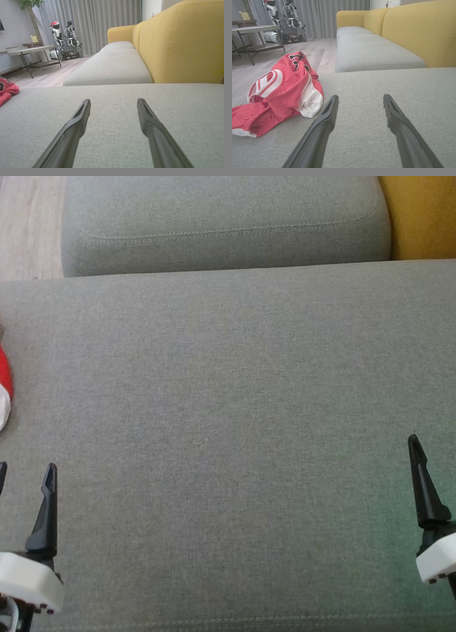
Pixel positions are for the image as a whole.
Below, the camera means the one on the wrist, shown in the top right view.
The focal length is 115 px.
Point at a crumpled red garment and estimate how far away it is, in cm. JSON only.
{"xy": [283, 90], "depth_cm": 21.9}
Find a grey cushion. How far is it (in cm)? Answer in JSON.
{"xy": [433, 109], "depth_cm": 26.8}
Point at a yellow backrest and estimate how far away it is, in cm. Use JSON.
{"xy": [440, 33], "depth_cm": 64.3}
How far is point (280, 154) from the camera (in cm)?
19.1
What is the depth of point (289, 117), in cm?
25.1
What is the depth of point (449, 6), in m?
0.593
